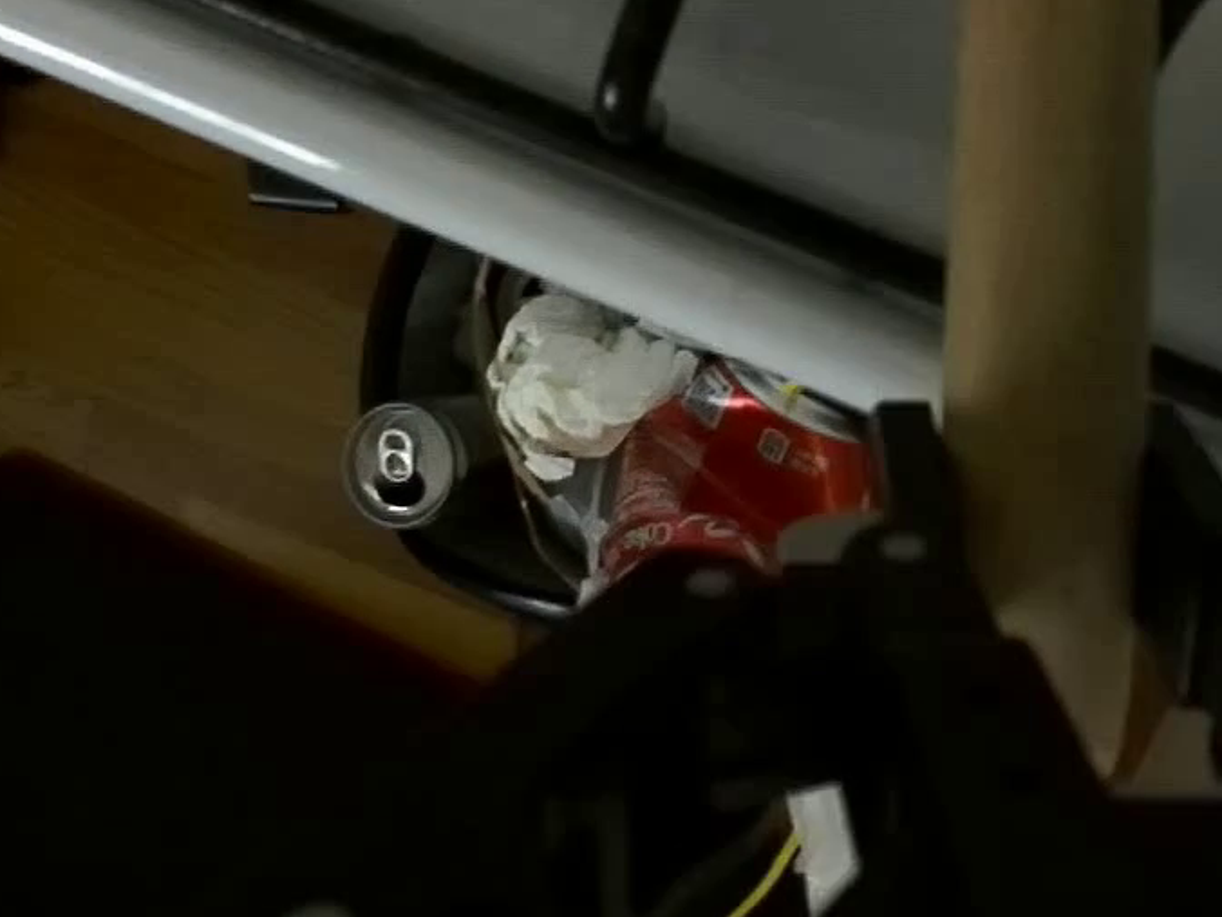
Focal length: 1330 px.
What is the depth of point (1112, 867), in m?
0.078
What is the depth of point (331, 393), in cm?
127.2
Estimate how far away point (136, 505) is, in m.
1.304
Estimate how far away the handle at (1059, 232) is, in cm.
15.2
